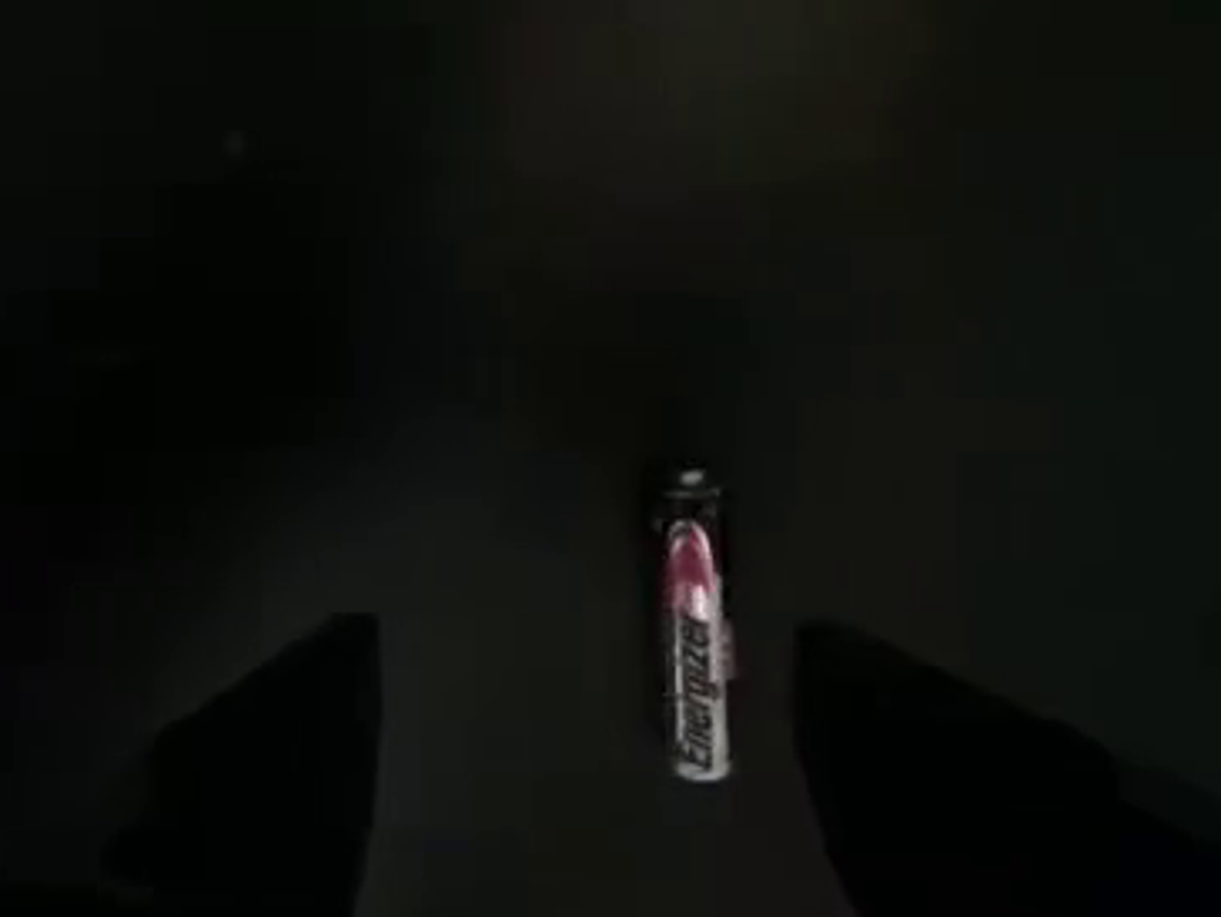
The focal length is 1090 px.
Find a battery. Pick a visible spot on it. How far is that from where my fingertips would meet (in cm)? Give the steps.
Where the fingertips would meet: pixel (582, 664), depth ≈ 11.0 cm
Battery: pixel (694, 634), depth ≈ 14.5 cm
Ahead = object depth - fingertip depth = 14.5 - 11.0 = 3.5 cm
Right of the fingertips ≈ 1.8 cm
Down from the fingertips ≈ 0.2 cm
Total distance = sqrt(ahead^2 + right^2 + down^2) = sqrt(3.5^2 + 1.8^2 + 0.2^2) = 3.9 cm
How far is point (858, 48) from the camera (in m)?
0.129
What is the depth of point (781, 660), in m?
0.152
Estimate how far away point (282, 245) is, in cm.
12.7
